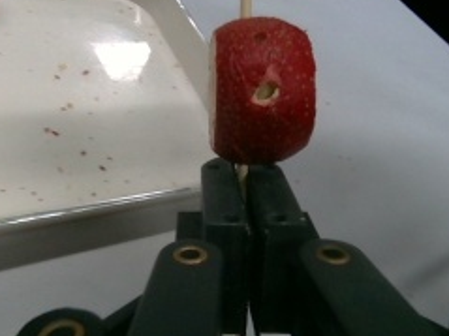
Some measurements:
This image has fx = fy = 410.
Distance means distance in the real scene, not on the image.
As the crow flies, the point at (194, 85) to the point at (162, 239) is 3.5 inches.
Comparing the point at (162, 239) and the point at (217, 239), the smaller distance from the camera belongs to the point at (217, 239).
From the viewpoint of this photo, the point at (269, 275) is 3.0 inches away.
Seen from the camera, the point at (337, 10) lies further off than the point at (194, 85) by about 6.2 inches.
